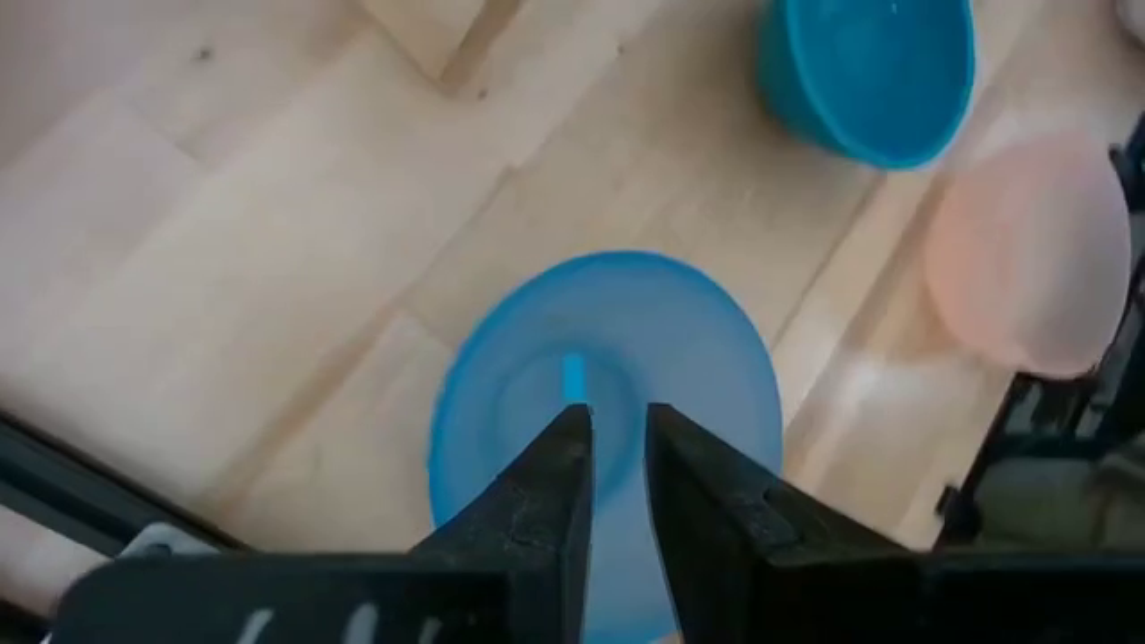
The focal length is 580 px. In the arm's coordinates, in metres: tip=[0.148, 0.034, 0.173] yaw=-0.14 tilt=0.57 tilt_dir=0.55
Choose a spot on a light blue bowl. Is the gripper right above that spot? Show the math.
Light blue bowl: pixel (609, 403)
Spot straight below the gripper: (429, 368)
Error right in the image ≈ 0.097 m
Error up in the image ≈ -0.022 m
Image right, in the arm's axes = (cos(yaw), sin(yaw)) = (cos(-0.14), sin(-0.14)) = (0.990, -0.140)
Image up, in the arm's axes = (-sin(yaw), cos(yaw)) = (0.140, 0.990)
Move = error right × image right + error up × image up = 0.097 × (0.990, -0.140) + (-0.022) × (0.140, 0.990) = (0.093, -0.035) m
New position = tip + move = (0.148, 0.034) + (0.093, -0.035) = (0.241, -0.001) m
Length of the move = √(0.093² + (-0.035)²) = 0.099 m
Lined up (within 0.02 m)? 0.099 ≥ 0.02, so no
